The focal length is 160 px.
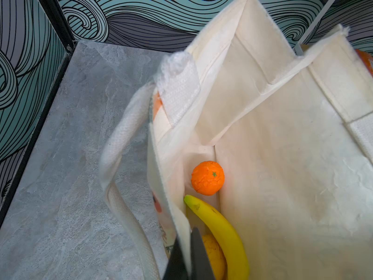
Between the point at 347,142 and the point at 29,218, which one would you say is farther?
the point at 29,218

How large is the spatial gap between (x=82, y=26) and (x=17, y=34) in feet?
0.584

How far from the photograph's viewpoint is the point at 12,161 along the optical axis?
346 mm

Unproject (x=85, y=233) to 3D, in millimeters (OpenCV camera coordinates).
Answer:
(-188, 163, 291)

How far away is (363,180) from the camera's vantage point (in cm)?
16.4

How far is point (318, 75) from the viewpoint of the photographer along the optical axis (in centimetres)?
14.5

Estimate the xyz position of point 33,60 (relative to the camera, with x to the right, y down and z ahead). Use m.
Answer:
(-0.382, -0.185, 0.395)

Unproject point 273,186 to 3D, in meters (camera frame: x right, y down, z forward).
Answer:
(0.140, 0.070, 0.250)

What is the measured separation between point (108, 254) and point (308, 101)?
1.232 ft

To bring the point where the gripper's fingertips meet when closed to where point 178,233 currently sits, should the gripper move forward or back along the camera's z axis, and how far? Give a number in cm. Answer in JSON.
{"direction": "back", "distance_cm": 1.9}

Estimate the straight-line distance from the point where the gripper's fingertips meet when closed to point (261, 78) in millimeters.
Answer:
140

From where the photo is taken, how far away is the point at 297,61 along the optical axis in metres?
0.127

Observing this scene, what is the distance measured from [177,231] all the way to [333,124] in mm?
185

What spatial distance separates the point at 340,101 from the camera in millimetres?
145

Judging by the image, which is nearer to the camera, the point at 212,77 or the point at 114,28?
the point at 212,77

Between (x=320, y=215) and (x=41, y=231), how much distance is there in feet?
1.473

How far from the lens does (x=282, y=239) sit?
0.238 meters

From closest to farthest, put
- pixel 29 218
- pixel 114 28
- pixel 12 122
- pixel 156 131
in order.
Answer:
1. pixel 156 131
2. pixel 29 218
3. pixel 12 122
4. pixel 114 28

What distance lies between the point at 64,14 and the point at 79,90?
230 mm

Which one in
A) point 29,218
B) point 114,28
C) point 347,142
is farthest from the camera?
point 114,28

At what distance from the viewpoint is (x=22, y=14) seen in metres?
0.361

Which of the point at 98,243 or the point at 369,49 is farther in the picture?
the point at 369,49

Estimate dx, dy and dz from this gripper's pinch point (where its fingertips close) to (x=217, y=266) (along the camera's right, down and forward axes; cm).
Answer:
(5.2, 14.5, 16.4)

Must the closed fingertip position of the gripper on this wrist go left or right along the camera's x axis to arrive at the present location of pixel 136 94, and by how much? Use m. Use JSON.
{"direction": "left", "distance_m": 0.028}

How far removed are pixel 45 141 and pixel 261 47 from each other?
43.9 centimetres

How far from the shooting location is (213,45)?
12.2 centimetres

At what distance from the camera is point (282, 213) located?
0.797ft
